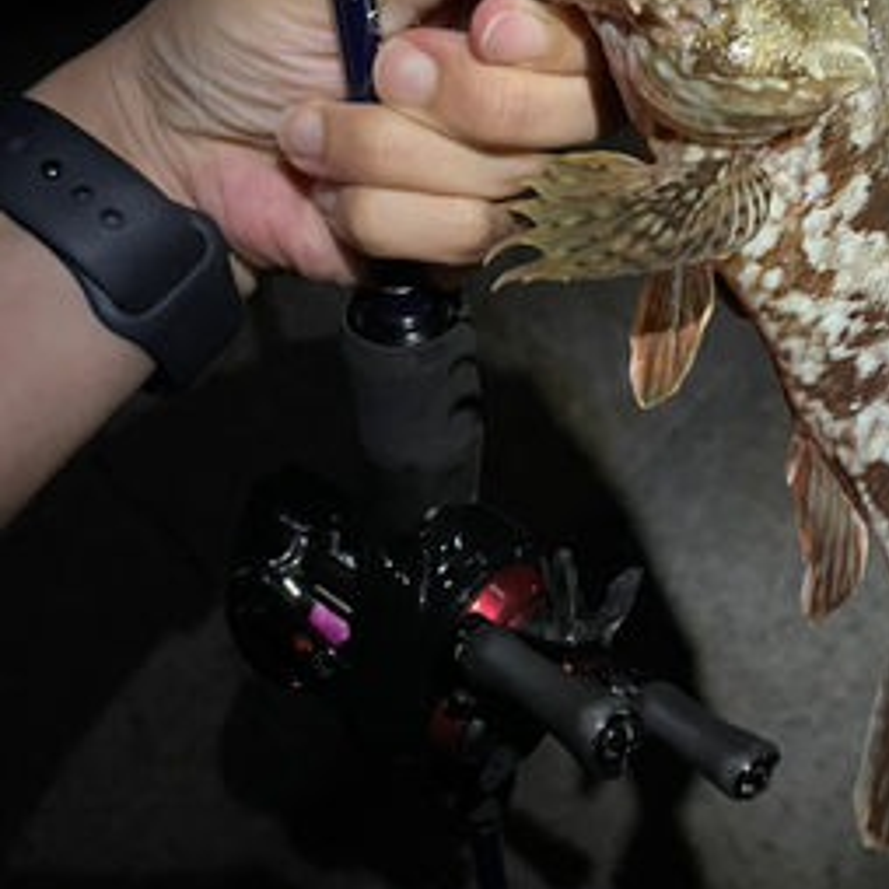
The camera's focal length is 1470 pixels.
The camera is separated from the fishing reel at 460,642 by 25.0 cm.
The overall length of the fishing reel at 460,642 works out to 10.1 cm.
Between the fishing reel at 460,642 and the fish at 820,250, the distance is 9.2 cm.
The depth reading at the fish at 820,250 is 25.8 cm.
